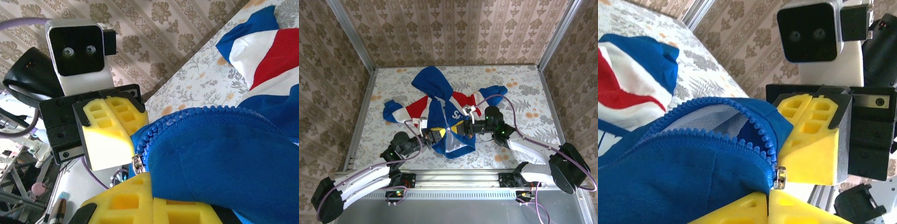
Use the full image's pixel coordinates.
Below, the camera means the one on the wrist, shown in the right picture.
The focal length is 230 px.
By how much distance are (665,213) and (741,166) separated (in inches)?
1.43

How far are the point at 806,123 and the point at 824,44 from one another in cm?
6.3

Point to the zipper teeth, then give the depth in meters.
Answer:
[761,131], 0.107 meters

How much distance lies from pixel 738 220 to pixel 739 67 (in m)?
0.785

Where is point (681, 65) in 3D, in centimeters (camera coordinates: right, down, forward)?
(-16.7, -11.7, 60.2)

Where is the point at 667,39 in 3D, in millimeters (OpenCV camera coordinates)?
(-219, -200, 660)

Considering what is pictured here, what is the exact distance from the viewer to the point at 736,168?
0.294 ft

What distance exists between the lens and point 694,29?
2.961ft

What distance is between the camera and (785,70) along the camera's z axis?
0.757 m

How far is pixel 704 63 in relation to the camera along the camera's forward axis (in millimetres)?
716

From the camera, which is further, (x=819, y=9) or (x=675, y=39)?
(x=675, y=39)

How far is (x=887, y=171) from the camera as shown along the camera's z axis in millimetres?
158

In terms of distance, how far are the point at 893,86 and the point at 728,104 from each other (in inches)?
7.29

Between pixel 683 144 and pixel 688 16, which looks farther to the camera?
pixel 688 16

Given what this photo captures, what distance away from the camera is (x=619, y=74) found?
37.8 centimetres

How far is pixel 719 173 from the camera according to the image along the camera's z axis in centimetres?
9.0

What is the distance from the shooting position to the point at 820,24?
6.06 inches

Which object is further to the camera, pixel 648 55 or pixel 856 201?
pixel 648 55
